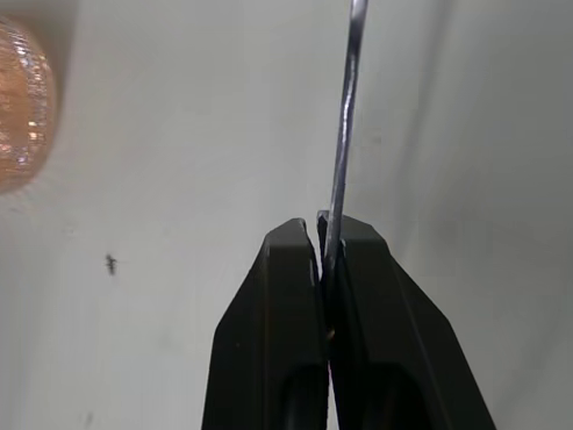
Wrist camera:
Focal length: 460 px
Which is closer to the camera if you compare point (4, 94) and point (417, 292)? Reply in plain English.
Point (417, 292) is closest.
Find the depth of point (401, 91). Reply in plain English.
Roughly 119 millimetres from the viewpoint.
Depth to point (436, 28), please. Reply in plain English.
Point (436, 28) sits about 115 millimetres away.
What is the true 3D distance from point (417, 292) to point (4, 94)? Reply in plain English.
Close to 136 millimetres.
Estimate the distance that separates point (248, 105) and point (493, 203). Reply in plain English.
Roughly 71 millimetres in a straight line.
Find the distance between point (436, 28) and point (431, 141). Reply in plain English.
Roughly 28 millimetres in a straight line.
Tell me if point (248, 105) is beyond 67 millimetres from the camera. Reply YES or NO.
YES
